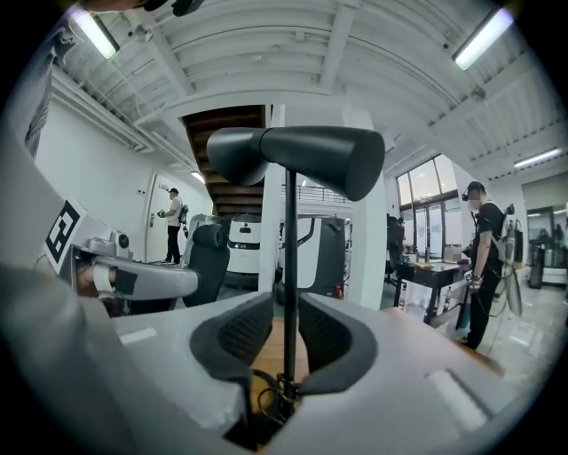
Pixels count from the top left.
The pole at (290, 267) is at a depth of 119 millimetres.
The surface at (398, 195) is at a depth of 6195 millimetres.
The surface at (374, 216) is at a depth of 951 millimetres.
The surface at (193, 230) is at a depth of 1907 millimetres.
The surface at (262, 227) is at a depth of 1217 millimetres.
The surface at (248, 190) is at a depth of 2500 millimetres.
